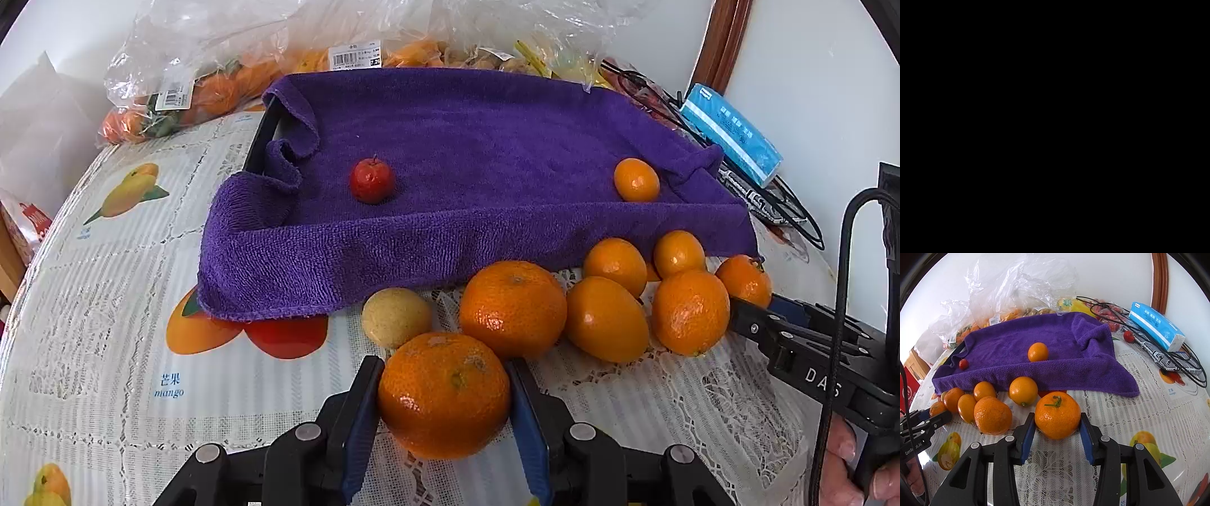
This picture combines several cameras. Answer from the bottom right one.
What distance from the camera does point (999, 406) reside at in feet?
0.343

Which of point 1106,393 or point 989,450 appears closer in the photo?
point 989,450

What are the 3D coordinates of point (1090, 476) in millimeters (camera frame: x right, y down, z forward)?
(31, 84, 83)

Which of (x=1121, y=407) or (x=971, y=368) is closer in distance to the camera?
(x=1121, y=407)

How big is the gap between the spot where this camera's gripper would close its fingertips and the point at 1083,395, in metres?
0.042

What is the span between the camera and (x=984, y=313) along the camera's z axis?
0.283m

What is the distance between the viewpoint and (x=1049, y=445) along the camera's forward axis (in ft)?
0.356

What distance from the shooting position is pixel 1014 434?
0.083 m

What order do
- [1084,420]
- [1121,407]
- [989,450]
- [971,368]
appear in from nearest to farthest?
[989,450], [1084,420], [1121,407], [971,368]

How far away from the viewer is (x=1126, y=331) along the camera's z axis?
215 mm

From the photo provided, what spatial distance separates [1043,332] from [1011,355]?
0.328 ft

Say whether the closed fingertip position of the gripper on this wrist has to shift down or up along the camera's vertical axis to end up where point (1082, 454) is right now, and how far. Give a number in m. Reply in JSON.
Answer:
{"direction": "down", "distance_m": 0.030}

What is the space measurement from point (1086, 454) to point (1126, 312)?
0.398m

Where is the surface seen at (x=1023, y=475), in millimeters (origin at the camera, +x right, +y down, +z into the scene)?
(-33, 87, 87)

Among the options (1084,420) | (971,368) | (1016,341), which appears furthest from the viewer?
(1016,341)

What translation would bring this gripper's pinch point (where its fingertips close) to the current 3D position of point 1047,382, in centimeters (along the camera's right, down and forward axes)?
(-1.2, -3.9, 1.4)

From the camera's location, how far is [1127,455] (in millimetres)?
61

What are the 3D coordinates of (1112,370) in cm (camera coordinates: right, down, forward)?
(6.5, -1.8, 12.9)

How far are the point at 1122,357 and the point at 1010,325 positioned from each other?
279mm

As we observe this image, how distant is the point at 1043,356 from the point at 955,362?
0.769 feet

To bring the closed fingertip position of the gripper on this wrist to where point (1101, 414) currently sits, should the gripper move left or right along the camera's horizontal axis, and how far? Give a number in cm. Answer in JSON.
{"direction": "right", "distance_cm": 4.8}

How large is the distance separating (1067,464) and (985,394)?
4.79 inches

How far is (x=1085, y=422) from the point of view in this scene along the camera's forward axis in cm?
9.7

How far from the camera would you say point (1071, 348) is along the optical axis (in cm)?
20.2

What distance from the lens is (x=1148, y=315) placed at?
0.619 ft

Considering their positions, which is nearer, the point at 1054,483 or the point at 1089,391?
the point at 1054,483

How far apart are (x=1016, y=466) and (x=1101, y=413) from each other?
0.107m
